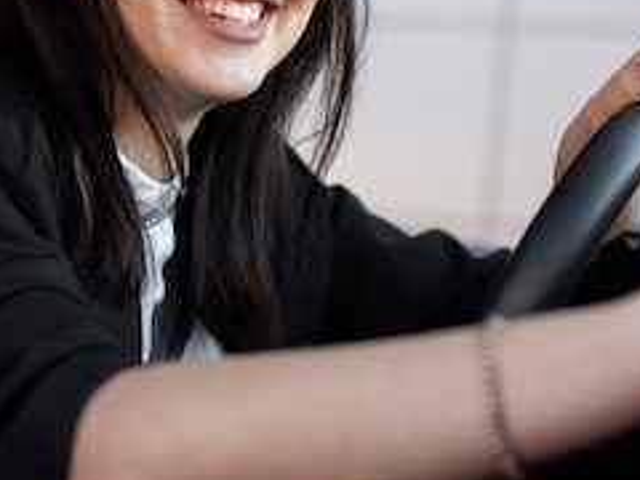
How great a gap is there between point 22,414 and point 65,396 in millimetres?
24

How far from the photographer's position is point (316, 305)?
1450 mm

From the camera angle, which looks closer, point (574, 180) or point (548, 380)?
point (548, 380)

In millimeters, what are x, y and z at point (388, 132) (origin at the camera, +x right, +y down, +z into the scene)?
(140, -223, 3310)

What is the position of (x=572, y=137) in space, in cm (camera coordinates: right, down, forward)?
(20, -8, 128)

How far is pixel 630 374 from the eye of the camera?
0.63 meters

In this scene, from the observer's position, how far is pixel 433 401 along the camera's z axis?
65 centimetres

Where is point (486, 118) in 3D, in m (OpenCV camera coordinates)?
(0.36, -0.26, 3.43)

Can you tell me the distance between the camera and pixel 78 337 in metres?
0.76

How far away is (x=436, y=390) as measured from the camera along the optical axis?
651mm

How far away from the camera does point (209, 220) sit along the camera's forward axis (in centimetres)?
136

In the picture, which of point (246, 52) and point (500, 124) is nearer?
point (246, 52)

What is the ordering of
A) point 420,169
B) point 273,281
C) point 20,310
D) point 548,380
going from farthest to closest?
point 420,169
point 273,281
point 20,310
point 548,380

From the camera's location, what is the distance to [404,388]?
656 millimetres

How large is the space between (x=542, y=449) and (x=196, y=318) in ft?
2.33

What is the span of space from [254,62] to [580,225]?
36cm

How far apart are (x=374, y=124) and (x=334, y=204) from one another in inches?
52.8

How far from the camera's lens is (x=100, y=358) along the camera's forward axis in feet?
2.43

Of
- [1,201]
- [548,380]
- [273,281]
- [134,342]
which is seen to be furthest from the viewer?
[273,281]

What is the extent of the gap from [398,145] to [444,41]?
506 mm

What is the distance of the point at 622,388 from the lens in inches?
24.7

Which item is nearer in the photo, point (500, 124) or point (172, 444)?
point (172, 444)

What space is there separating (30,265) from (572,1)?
8.16 feet
